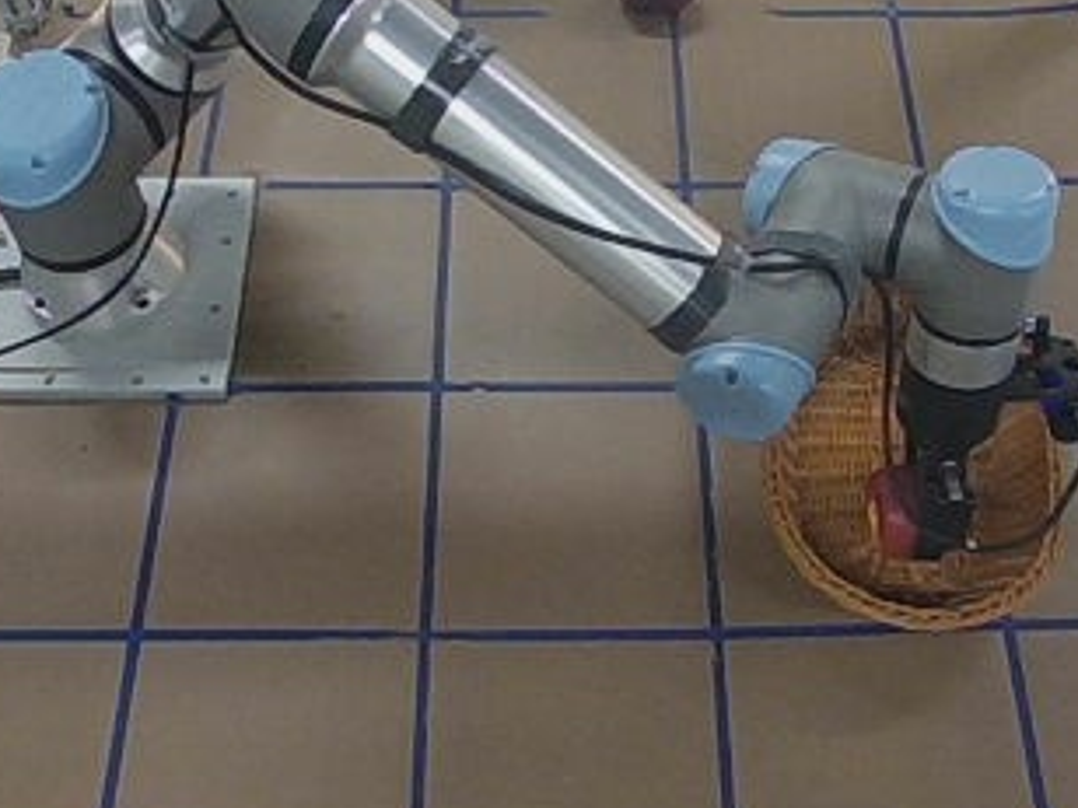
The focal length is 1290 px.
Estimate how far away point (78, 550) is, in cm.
110.3
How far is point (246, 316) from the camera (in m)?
1.220
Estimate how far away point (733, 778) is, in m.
1.005
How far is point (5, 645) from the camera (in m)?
1.061
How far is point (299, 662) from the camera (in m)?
1.054
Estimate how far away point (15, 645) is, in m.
1.061
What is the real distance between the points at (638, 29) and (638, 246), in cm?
73.0
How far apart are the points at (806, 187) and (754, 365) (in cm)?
14.5
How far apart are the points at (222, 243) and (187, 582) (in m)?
0.354
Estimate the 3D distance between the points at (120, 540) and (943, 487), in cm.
68.1
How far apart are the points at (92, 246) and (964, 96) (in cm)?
88.4
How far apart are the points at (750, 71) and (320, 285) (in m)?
0.519
